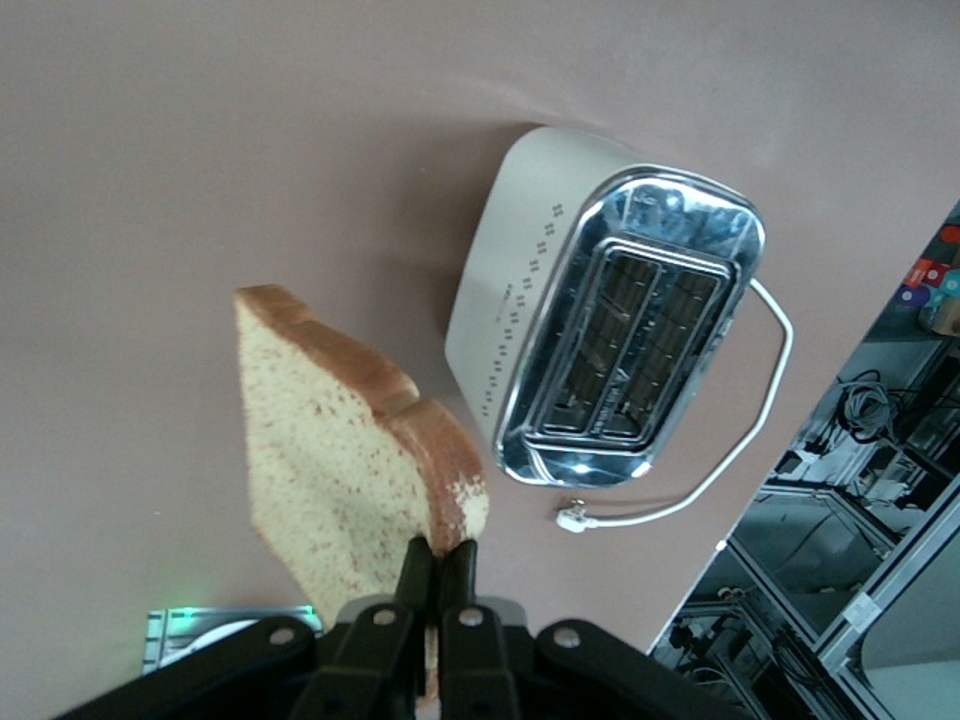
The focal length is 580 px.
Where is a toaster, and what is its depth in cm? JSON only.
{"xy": [594, 263], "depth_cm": 36.8}
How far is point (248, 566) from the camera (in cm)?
64.2
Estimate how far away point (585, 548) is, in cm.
80.2
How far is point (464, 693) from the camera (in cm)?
8.8
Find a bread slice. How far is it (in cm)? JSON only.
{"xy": [362, 465], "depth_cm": 16.3}
